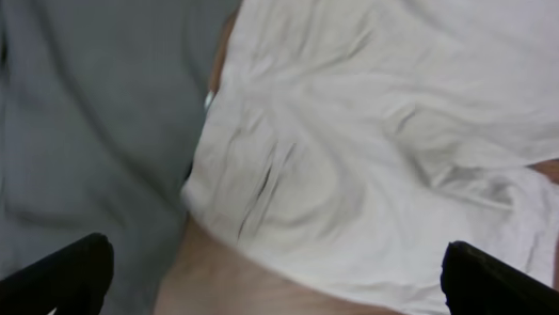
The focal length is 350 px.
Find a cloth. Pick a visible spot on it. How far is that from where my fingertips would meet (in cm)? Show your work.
Where the fingertips would meet: at (277, 254), depth: about 9.5 cm
Cloth: at (412, 76), depth: about 50.0 cm
Forward = object depth - fingertip depth = 50.0 - 9.5 = 40.5 cm
Right of the fingertips: about 19.1 cm
Down from the fingertips: about -11.4 cm
Straight-line distance = sqrt(forward^2 + right^2 + down^2) = sqrt(40.5^2 + 19.1^2 + (-11.4)^2) = 46.2 cm
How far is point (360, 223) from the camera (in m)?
0.473
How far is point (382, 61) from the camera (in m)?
0.497
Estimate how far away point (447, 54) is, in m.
0.510
